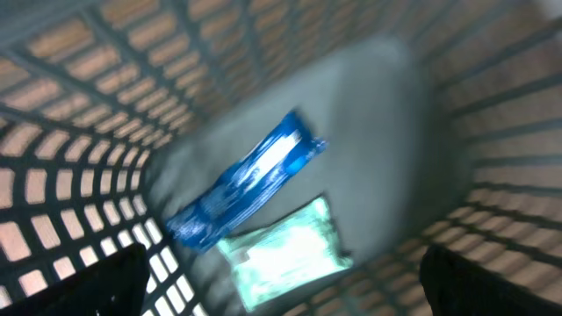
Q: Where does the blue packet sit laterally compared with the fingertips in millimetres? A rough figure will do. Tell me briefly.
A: 31 mm to the left, roughly.
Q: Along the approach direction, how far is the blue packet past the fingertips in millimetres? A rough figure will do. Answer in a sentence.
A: That'd be 202 mm.
